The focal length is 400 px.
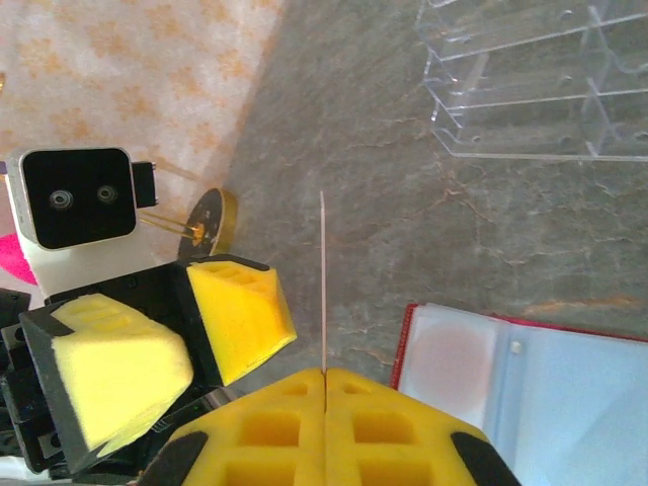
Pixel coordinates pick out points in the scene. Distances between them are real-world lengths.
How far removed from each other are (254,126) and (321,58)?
161 millimetres

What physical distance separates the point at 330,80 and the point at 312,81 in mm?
46

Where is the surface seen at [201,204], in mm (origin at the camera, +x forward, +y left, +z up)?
(629, 201, 57)

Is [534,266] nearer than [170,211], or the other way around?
[534,266]

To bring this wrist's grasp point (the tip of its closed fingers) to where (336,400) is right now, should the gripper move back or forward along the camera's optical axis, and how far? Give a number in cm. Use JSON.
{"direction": "back", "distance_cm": 2.0}

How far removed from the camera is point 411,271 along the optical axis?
0.959 ft

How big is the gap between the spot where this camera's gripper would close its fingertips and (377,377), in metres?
0.207

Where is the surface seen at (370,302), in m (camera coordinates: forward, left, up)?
(0.315, -0.033, -0.050)

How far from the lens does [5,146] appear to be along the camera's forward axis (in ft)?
1.804

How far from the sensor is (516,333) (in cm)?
21.5

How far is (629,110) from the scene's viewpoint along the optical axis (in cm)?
21.0

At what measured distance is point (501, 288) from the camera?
23.6cm

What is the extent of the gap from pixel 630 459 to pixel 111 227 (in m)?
0.245

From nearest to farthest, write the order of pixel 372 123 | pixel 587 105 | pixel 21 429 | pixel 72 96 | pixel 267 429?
pixel 267 429, pixel 21 429, pixel 587 105, pixel 372 123, pixel 72 96

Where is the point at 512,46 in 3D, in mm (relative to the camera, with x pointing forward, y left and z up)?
(266, -125, 131)

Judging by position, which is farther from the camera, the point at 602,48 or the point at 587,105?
the point at 587,105

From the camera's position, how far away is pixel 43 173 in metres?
0.155

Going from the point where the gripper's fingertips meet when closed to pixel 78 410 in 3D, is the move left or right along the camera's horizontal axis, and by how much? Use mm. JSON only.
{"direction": "left", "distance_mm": 72}

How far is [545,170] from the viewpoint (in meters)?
0.237

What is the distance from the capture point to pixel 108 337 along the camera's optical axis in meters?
0.115

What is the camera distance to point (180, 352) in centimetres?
11.5

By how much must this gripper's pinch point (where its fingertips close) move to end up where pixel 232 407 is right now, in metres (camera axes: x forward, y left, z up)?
(-0.022, 0.018, 0.005)

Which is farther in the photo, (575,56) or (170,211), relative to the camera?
(170,211)

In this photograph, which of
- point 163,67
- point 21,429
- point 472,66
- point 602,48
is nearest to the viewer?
point 21,429

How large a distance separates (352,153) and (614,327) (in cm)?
26.8

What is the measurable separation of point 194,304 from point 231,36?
0.666 m

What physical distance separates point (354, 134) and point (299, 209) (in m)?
0.101
